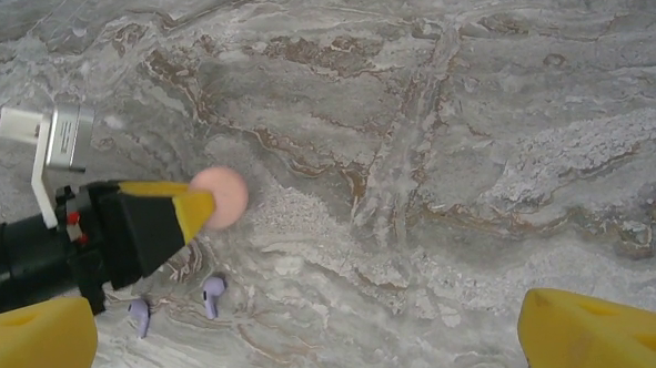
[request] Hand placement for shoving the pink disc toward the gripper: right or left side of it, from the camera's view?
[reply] Left.
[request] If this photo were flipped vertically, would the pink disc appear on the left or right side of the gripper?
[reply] Left.
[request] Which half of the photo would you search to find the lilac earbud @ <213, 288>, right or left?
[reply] Left.
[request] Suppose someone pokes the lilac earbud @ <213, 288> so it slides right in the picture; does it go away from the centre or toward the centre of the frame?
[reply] Toward the centre.
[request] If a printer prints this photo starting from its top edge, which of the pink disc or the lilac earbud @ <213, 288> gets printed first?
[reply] The pink disc.
